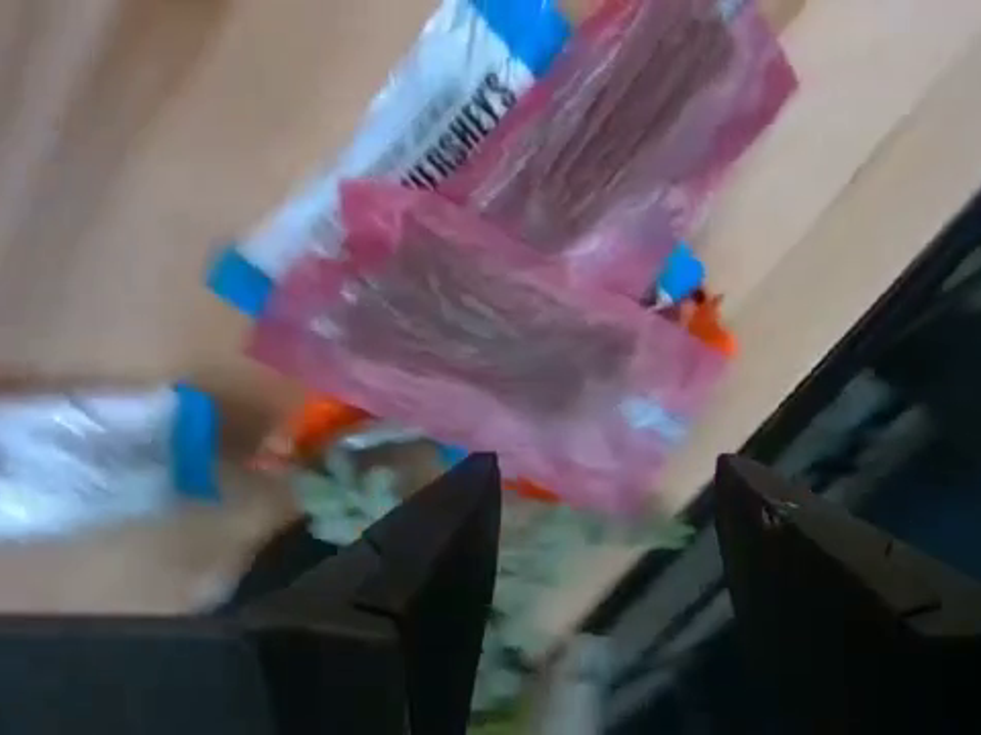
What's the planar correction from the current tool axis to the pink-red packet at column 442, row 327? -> Slide 3.6 centimetres left and 1.4 centimetres up.
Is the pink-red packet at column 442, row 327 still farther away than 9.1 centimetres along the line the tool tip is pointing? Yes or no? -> No
